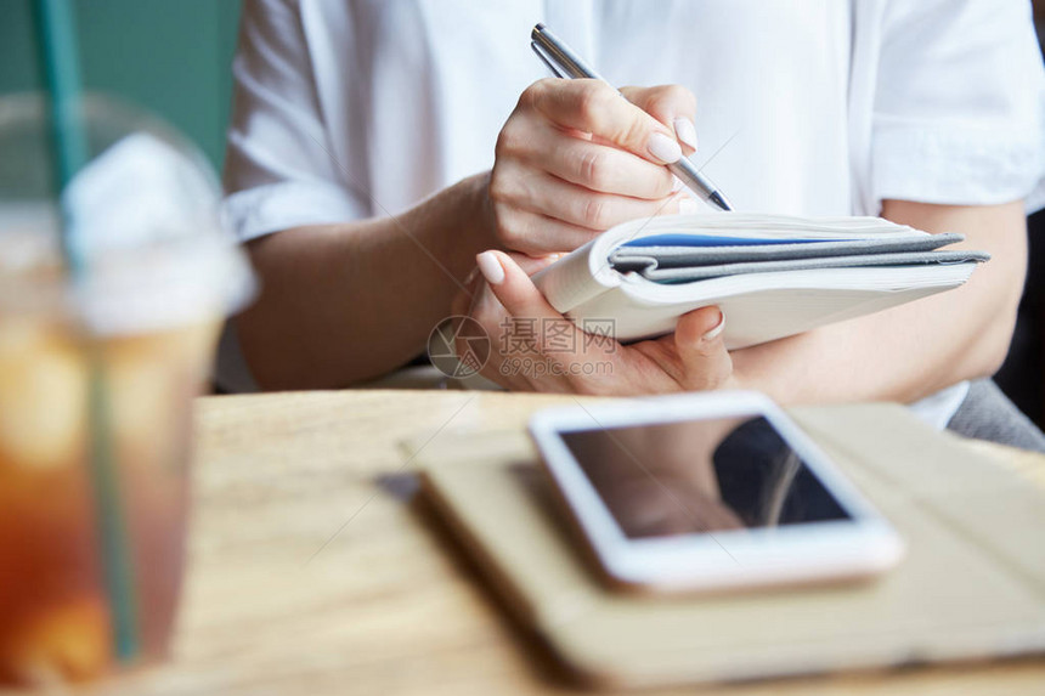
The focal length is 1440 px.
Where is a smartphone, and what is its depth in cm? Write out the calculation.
Location: (709, 493)
Edges: (537, 446), (902, 544)
Size in pixels = √((902 - 537)² + (544 - 446)²) = 378 px
Actual size ≈ 10.3 cm
Depth = focal length × actual size / size in pixels = 1440 × 10.3 / 378 = 39.2 cm
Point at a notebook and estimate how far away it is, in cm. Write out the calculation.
Location: (752, 271)
Edges: (537, 282), (989, 256)
Size in pixels = √((989 - 537)² + (282 - 256)²) = 453 px
Actual size ≈ 17.6 cm
Depth = focal length × actual size / size in pixels = 1440 × 17.6 / 453 = 55.9 cm
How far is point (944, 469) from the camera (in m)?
0.419
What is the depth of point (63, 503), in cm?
33.7
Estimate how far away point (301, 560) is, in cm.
39.4
